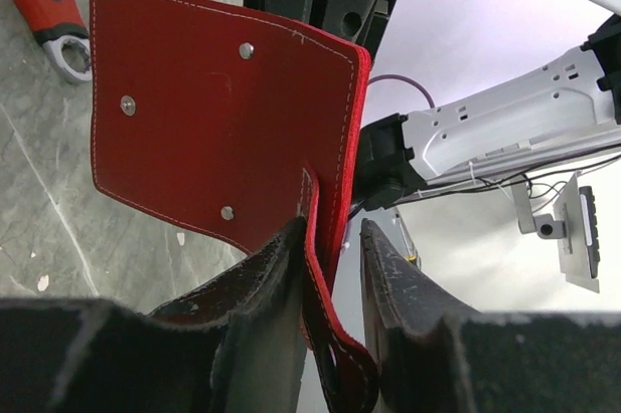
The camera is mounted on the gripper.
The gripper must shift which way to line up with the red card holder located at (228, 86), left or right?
left

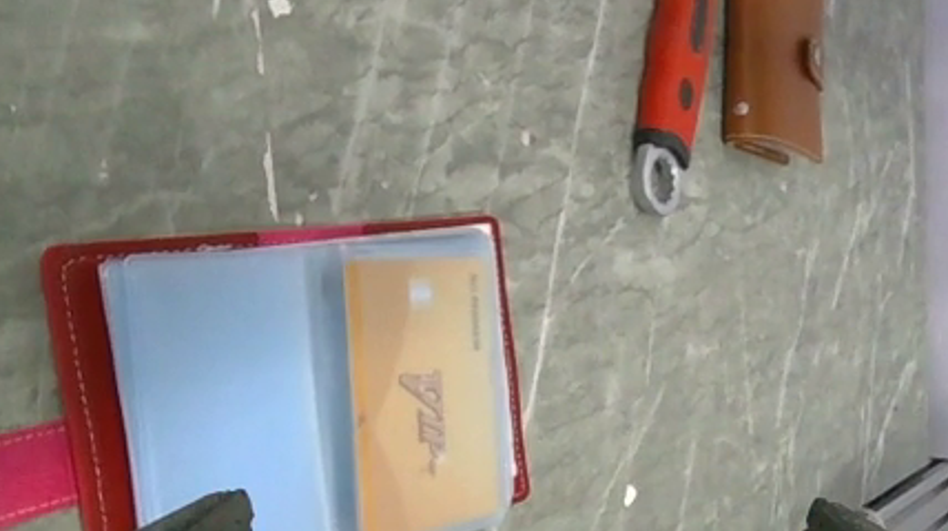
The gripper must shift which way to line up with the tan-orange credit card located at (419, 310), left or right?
left

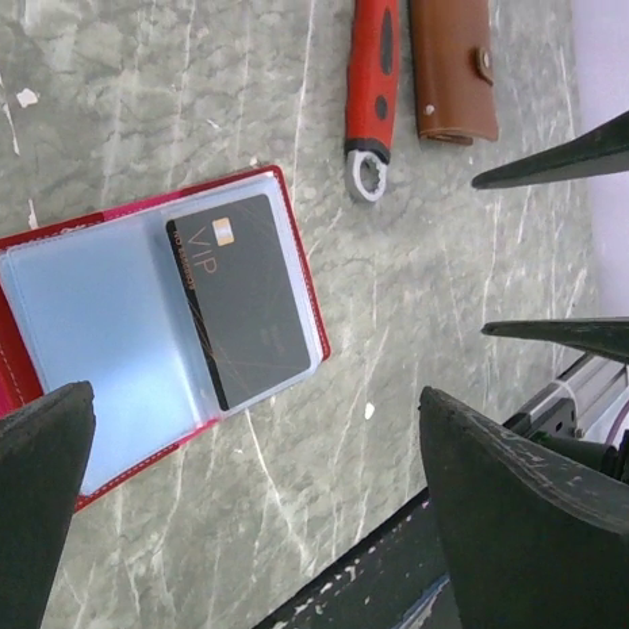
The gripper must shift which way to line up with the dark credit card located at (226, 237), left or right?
left

